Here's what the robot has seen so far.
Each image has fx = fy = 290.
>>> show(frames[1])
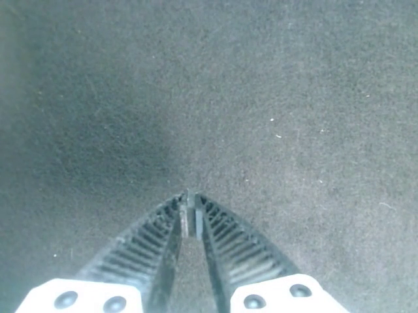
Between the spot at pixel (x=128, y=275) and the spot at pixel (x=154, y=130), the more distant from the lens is the spot at pixel (x=154, y=130).
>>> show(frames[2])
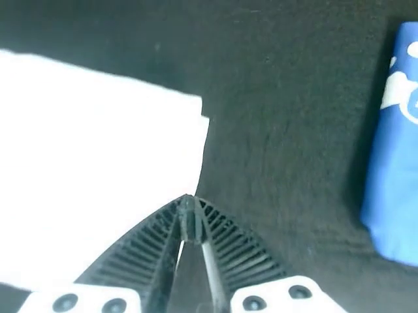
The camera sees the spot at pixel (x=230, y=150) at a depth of 0.207 m.
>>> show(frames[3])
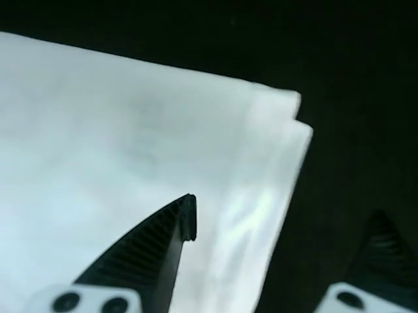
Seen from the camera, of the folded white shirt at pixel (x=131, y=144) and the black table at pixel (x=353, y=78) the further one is the folded white shirt.
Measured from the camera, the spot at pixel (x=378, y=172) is 0.163 m away.
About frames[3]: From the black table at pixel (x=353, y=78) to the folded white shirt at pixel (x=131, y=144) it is 0.133 m.
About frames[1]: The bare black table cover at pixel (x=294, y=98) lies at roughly 0.153 m from the camera.
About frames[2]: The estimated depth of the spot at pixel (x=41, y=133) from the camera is 0.203 m.
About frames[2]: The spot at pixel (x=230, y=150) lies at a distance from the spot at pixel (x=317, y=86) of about 0.074 m.
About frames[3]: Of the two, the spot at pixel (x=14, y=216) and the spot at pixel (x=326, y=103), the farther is the spot at pixel (x=14, y=216).
